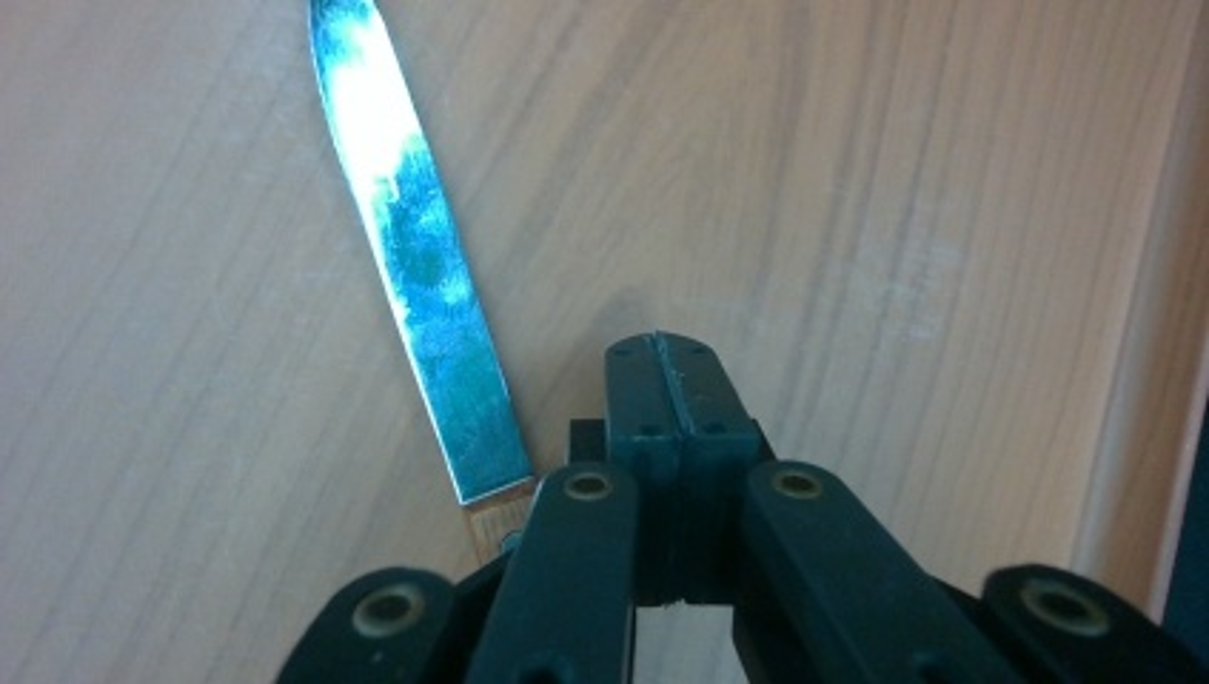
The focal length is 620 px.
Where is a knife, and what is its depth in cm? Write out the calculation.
Location: (383, 152)
Opposite edges: (385, 285), (463, 258)
Span in the image = sqrt((463 - 385)^2 + (285 - 258)^2) = 83 px
Real span: about 1.5 cm
Distance = focal length * real span / span in the image = 620 * 1.5 / 83 = 11.2 cm
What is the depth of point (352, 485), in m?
0.114
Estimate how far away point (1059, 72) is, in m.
0.150
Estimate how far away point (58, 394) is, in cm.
10.7
